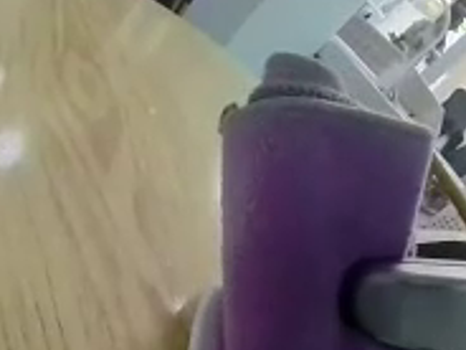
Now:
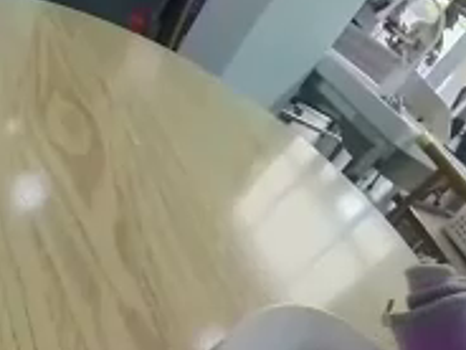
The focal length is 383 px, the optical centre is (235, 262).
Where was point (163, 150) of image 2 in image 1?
[176, 122]
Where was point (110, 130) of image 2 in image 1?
[125, 95]
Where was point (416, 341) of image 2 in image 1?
moved
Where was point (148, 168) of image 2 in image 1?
[162, 139]
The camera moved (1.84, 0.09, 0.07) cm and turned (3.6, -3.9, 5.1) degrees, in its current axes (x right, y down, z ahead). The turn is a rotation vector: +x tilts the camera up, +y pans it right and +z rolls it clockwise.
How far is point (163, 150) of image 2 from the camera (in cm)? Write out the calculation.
In image 1: (176, 122)
Lens distortion: too large to triangulate
Depth ≈ 24.2 cm
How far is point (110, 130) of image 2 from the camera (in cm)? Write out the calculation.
In image 1: (125, 95)
Lens distortion: too large to triangulate
Depth ≈ 22.2 cm
